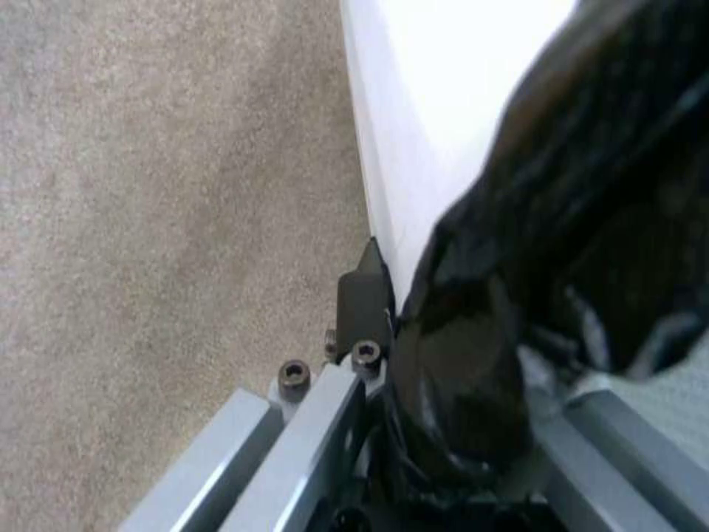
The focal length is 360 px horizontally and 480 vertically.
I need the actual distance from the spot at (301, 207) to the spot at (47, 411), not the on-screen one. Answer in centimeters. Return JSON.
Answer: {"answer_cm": 20.1}
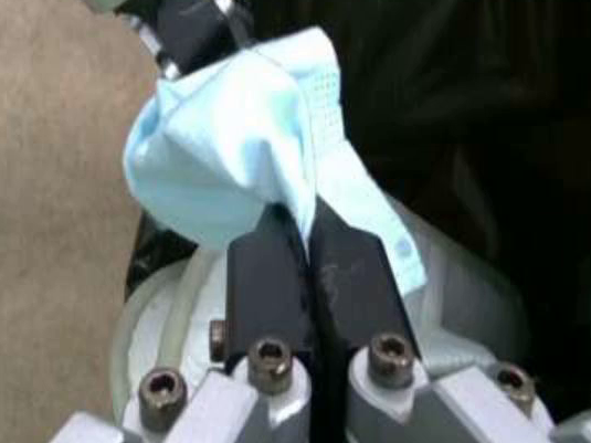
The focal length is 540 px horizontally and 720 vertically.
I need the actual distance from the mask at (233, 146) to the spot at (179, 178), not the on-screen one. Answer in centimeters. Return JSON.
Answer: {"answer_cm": 2.3}
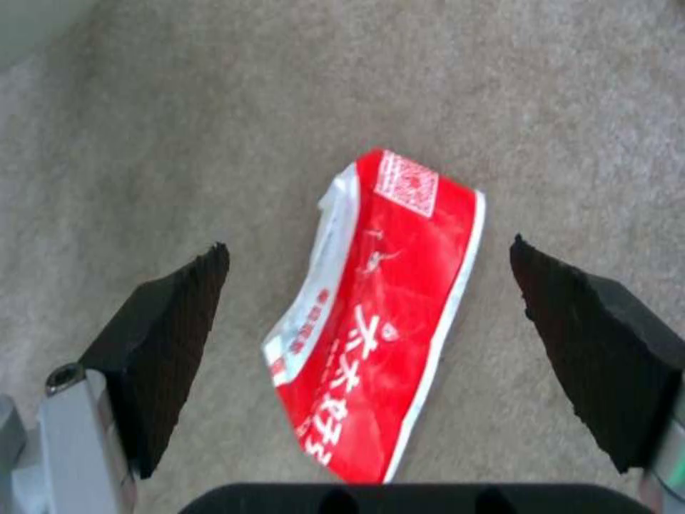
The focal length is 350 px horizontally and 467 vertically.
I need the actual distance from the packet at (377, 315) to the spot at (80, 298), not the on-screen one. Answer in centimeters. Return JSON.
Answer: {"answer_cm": 24.0}
